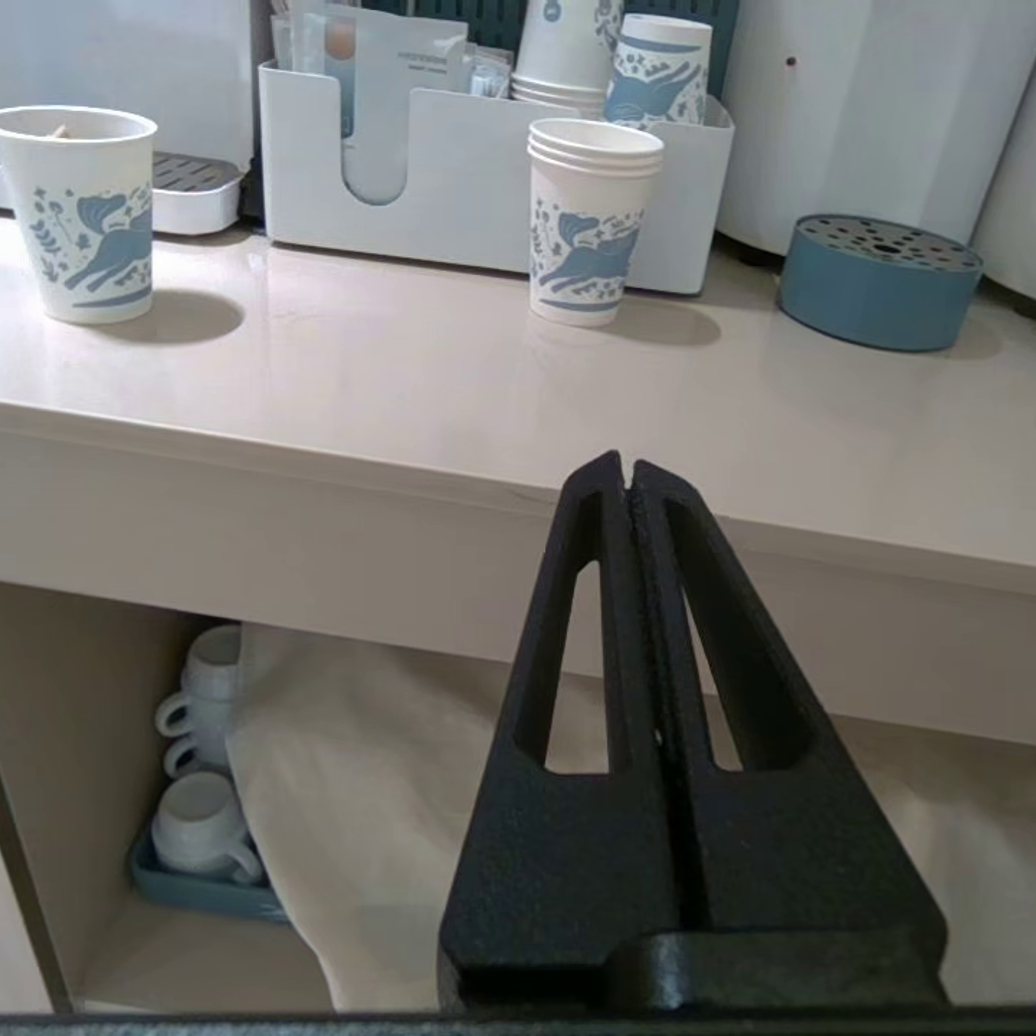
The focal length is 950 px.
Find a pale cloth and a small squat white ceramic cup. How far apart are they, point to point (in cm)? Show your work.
Pale cloth: pixel (1028, 825), depth ~ 65.4 cm
Small squat white ceramic cup: pixel (593, 156), depth ~ 48.6 cm
Gap in the image plane ~ 50.6 cm
Depth gap = 65.4 - 48.6 = 16.8 cm
Straight-line distance = sqrt(gap in the image plane**2 + depth gap**2) = sqrt(50.6**2 + 16.8**2) = 53.3 cm
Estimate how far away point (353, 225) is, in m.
0.583
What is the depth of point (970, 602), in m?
0.400
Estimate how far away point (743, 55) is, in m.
0.641
